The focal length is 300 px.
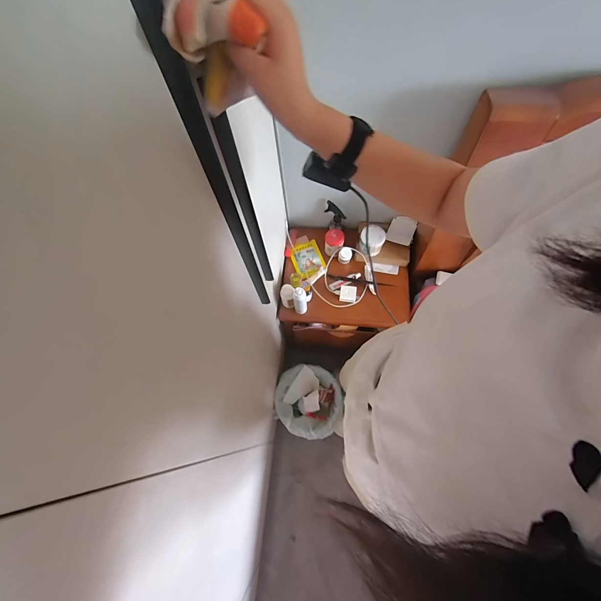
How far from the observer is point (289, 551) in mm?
1196

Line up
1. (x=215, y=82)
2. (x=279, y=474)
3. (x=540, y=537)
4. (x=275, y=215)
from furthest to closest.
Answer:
(x=279, y=474), (x=275, y=215), (x=215, y=82), (x=540, y=537)

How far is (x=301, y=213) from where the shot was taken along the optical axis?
1124mm

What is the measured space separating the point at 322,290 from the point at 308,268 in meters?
0.118

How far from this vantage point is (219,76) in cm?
30.6

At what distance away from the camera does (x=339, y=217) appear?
3.512ft

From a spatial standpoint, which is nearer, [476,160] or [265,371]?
[476,160]

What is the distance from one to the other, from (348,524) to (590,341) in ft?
4.587

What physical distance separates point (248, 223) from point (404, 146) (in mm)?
330

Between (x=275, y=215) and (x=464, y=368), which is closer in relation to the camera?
(x=464, y=368)

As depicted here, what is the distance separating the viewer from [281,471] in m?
1.323

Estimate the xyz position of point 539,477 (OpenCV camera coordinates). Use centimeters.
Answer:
(12.4, 9.2, 15.5)

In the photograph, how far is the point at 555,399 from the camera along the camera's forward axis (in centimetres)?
15.2

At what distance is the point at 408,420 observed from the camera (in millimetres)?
258

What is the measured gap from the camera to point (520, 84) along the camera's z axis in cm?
60.5

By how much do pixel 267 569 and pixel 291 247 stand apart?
1.293 metres

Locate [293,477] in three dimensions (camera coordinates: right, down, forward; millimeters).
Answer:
(-29, 788, 1326)

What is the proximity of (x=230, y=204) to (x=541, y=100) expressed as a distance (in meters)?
0.677

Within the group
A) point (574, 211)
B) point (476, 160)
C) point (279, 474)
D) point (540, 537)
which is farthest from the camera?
point (279, 474)

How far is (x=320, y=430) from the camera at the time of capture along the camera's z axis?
1.100 metres

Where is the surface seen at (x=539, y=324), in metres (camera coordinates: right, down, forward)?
(0.133, 0.013, 0.166)

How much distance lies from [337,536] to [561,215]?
139.9 cm

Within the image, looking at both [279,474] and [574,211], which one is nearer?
[574,211]
